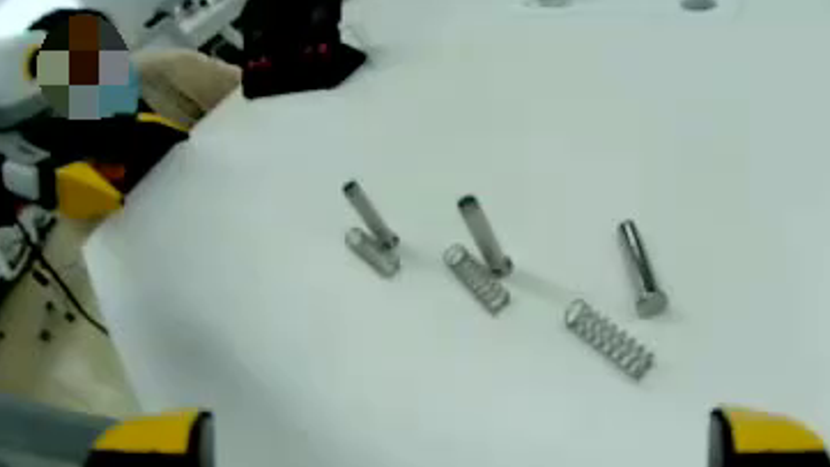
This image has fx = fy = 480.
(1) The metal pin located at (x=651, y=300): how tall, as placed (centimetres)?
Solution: 1.5cm
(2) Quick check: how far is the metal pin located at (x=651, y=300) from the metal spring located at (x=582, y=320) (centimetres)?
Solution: 3.7cm
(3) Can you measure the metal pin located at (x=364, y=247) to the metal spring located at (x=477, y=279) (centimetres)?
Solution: 9.4cm
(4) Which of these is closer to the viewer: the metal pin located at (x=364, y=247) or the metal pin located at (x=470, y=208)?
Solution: The metal pin located at (x=470, y=208)
